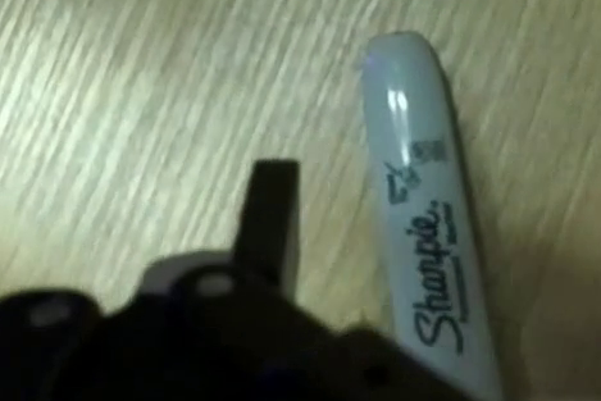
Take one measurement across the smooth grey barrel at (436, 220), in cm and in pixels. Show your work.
Actual span: about 2.1 cm
Edge pixels: (380, 231), (469, 215)
Span in pixels = sqrt((469 - 380)^2 + (231 - 215)^2) = 90 px
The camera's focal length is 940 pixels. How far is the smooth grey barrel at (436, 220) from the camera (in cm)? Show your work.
Distance from the camera = focal length * actual span / span in pixels = 940 * 2.1 / 90 = 21.9 cm
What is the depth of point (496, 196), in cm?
22.3
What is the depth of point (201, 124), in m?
0.232
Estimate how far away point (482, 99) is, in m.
0.226
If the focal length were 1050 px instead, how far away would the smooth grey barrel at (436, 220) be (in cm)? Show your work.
Distance from the camera = focal length * actual span / span in pixels = 1050 * 2.1 / 90 = 24.5 cm
